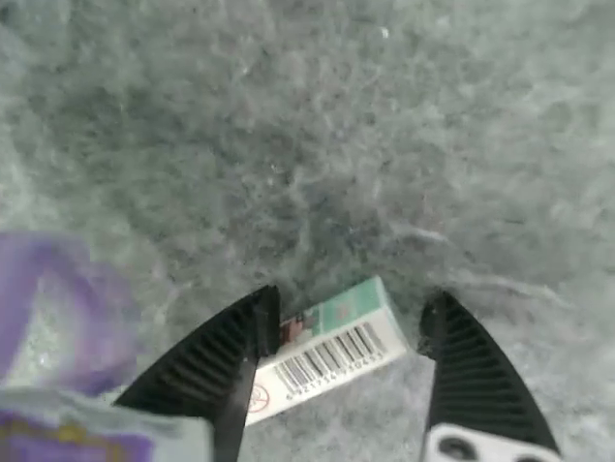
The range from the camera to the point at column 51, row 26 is 107 mm.
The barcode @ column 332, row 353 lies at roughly 111 mm from the camera.
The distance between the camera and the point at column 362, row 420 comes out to 132 mm.
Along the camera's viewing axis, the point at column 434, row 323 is 108 mm out.
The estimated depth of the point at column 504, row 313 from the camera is 118 mm.
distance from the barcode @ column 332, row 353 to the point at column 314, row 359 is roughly 5 mm
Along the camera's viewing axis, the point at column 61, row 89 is 110 mm out.
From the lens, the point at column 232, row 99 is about 108 mm away.
